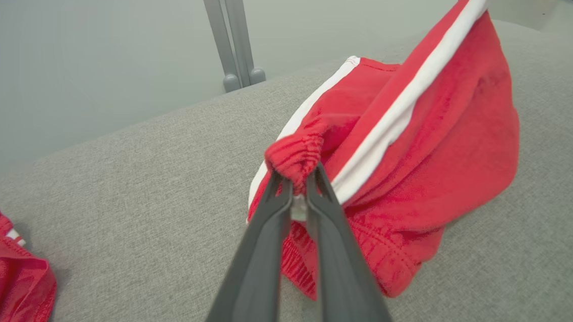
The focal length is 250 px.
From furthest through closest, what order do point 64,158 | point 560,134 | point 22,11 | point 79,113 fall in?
point 79,113 → point 22,11 → point 64,158 → point 560,134

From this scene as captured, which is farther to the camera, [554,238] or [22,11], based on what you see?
[22,11]

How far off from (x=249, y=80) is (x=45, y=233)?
0.536m

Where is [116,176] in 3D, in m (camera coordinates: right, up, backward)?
(-0.163, -0.015, -0.238)

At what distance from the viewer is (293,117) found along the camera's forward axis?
26.1 cm

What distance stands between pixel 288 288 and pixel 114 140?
263mm

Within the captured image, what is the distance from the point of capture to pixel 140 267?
0.580 ft

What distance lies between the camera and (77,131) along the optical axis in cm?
54.1

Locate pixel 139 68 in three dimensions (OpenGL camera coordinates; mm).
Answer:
(-314, 197, -520)

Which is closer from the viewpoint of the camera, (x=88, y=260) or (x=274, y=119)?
(x=88, y=260)

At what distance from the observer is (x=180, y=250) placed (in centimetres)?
18.3

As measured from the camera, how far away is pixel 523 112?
0.849 ft

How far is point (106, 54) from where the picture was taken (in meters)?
0.476

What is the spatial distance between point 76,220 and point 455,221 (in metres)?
0.304

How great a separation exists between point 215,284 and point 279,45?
59.2 cm

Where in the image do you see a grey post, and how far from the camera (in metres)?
(240,34), 0.563 metres

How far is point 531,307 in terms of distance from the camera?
0.480ft

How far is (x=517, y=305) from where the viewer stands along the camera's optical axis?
14.7cm
